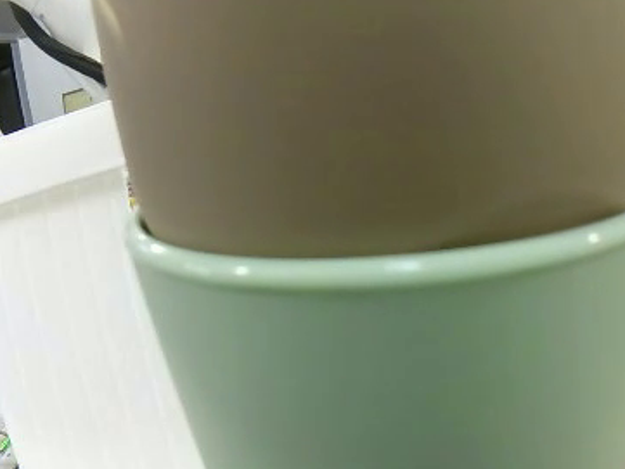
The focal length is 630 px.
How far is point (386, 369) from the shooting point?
57 mm

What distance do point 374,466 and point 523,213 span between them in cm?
3.0

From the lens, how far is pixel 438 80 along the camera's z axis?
1.98 inches

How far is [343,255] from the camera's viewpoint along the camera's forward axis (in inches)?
2.23

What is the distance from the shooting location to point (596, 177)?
0.055 metres

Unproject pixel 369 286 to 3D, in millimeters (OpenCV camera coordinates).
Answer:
(5, 5, 54)

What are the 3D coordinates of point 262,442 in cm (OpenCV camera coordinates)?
(-0.6, 2.3, 6.6)

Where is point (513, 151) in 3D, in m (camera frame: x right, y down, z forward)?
(0.018, -0.008, 0.053)

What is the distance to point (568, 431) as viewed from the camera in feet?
0.203

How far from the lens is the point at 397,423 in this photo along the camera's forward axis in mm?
59

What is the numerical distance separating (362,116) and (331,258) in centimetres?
1.3

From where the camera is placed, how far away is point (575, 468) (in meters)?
0.065

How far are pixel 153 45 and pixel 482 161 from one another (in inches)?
1.29

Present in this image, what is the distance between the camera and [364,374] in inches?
2.26

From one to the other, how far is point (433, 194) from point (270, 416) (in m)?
0.029

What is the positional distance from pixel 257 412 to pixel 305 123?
0.031 metres

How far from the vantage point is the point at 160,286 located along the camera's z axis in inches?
2.62

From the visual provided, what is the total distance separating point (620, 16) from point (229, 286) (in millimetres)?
45
